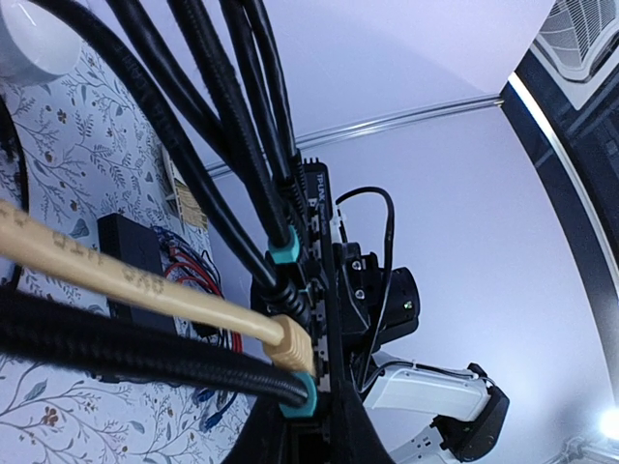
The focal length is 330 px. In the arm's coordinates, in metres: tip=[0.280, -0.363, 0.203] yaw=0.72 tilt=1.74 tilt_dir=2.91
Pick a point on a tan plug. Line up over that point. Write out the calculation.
Tan plug: pixel (294, 342)
Spot straight below the gripper: left of the image
Offset right in the image ≈ -0.019 m (measured in the arm's xy plane; from this camera angle, the point appears right of the landing spot)
Offset up in the image ≈ -0.019 m
Image right, in the arm's axes = (cos(yaw), sin(yaw)) = (cos(0.72), sin(0.72)) = (0.752, 0.659)
Image up, in the arm's axes = (-sin(yaw), cos(yaw)) = (-0.659, 0.752)
Move = offset right * image right + offset up * image up = -0.019 * (0.752, 0.659) + (-0.019) * (-0.659, 0.752) = (-0.002, -0.027) m
Target = tip + move = (0.280, -0.363) + (-0.002, -0.027) = (0.278, -0.390) m
Distance to move = sqrt((-0.002)^2 + (-0.027)^2) = 0.027 m
Already lined up (within 0.02 m)? 0.027 >= 0.02, so no
